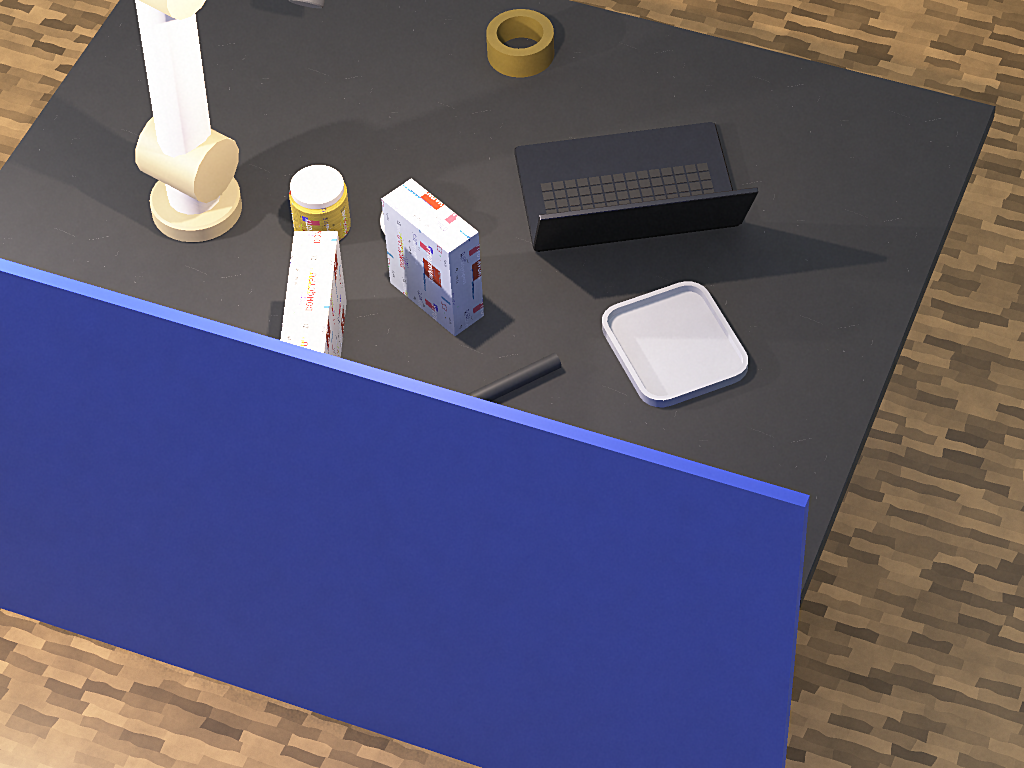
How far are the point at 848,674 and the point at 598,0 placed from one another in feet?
5.41

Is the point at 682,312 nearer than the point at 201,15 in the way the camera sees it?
Yes

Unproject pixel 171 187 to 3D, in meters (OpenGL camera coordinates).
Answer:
(-0.521, 0.300, -4.054)

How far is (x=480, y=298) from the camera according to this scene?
3947 mm

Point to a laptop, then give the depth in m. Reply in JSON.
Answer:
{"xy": [627, 181], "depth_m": 4.130}

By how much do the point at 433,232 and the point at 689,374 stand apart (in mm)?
431

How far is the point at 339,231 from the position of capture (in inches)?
160.12

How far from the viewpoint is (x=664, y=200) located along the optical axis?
152.34 inches

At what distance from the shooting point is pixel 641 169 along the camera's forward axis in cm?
414.5

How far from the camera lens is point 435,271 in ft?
12.74

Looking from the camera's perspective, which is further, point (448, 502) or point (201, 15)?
point (201, 15)

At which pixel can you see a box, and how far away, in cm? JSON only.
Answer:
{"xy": [433, 257], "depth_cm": 386.1}

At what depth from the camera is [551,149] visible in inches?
164.52

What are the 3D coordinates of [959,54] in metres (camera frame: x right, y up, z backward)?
(0.878, 0.647, -5.202)

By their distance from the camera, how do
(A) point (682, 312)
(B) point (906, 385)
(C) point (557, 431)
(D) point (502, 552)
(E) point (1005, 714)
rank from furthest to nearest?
(B) point (906, 385) > (E) point (1005, 714) > (A) point (682, 312) > (D) point (502, 552) > (C) point (557, 431)

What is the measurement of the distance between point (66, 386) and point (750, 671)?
1.06m

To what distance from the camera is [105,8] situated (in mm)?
5367

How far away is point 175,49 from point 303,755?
1171 mm

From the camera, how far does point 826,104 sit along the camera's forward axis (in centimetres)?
423.7
